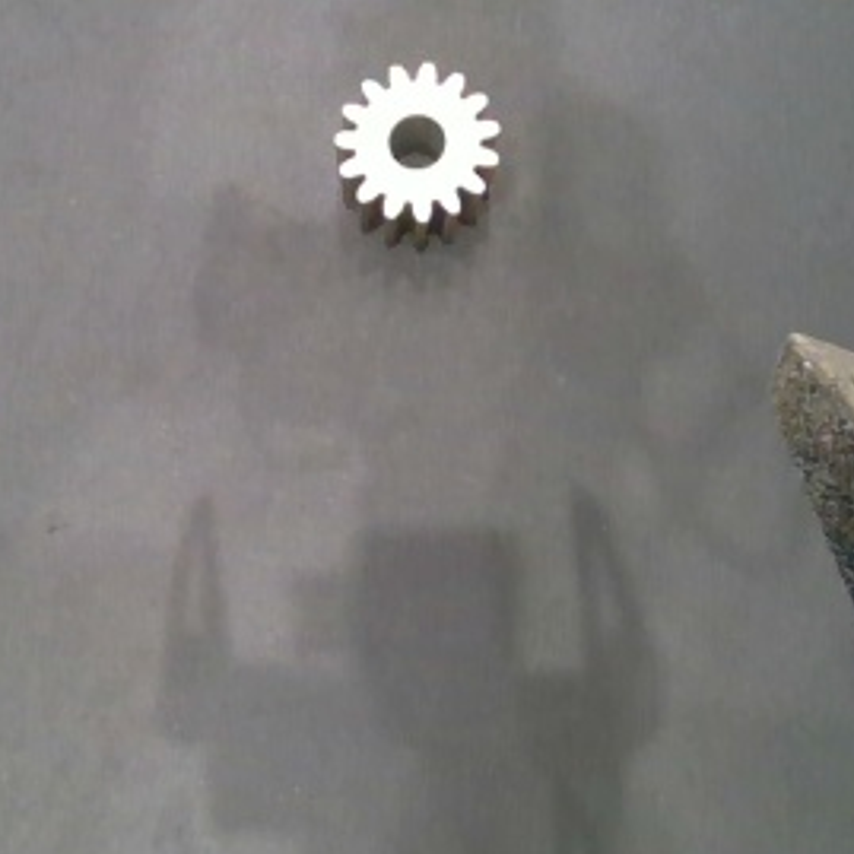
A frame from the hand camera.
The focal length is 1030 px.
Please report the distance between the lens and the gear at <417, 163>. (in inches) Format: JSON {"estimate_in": 11.1}
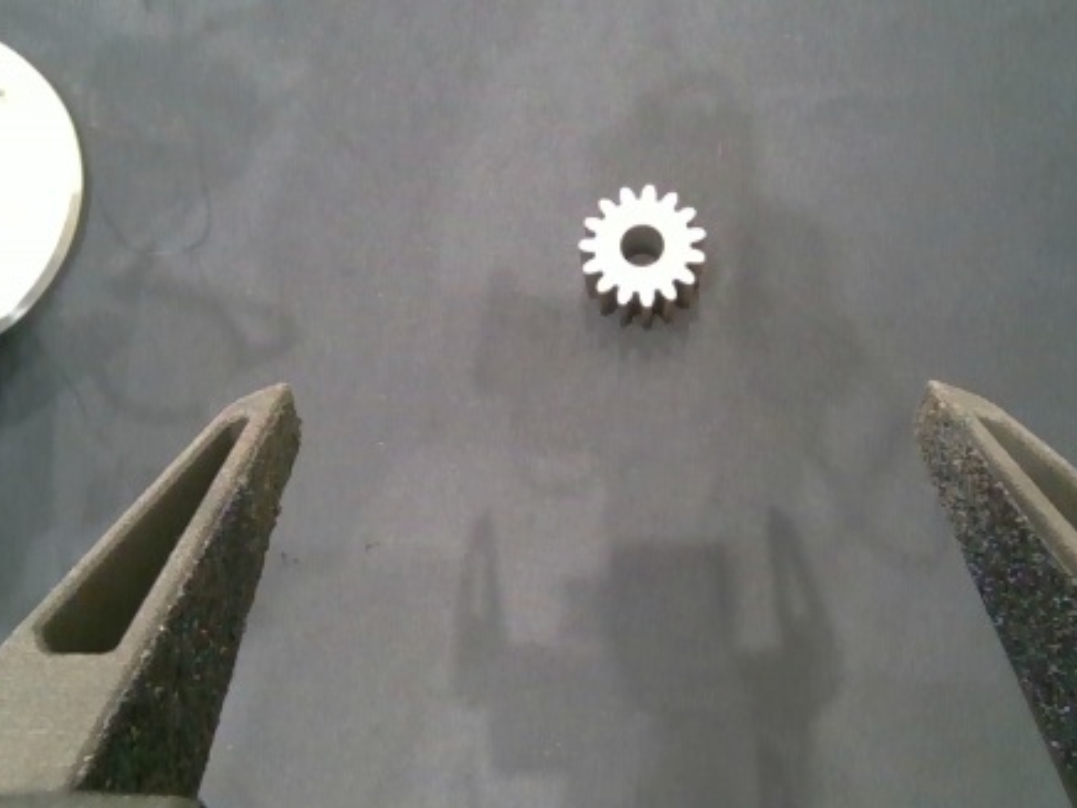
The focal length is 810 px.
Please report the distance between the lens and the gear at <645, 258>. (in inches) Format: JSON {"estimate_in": 11.3}
